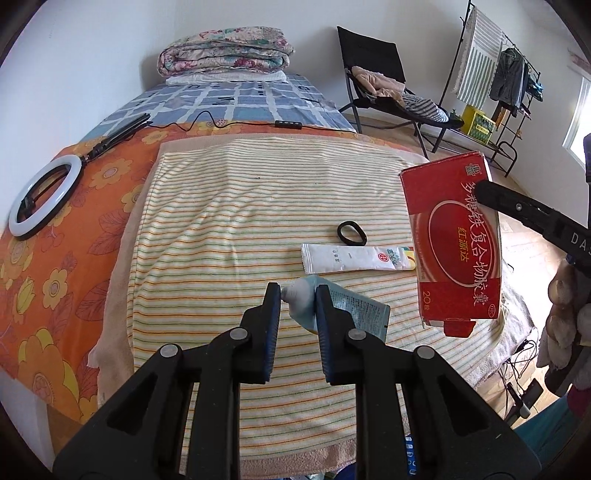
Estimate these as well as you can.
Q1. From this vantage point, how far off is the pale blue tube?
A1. Approx. 0.111 meters

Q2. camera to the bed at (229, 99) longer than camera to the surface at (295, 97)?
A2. No

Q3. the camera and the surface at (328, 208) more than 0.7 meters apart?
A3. No

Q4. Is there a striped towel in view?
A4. Yes

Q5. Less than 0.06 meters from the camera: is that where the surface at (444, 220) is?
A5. No

